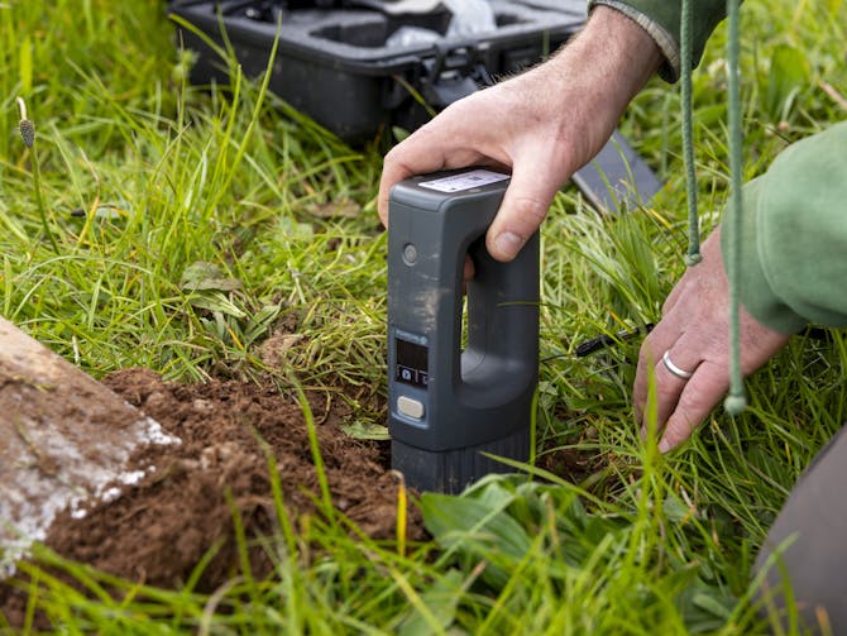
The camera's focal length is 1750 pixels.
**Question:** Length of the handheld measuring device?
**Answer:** It's about 19.6 centimeters long.

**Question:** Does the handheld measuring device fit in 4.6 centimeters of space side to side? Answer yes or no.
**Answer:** no

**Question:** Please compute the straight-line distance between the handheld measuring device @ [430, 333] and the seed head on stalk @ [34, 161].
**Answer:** It's about 36.3 centimeters.

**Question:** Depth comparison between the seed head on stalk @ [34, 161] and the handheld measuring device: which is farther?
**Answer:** That's the seed head on stalk.

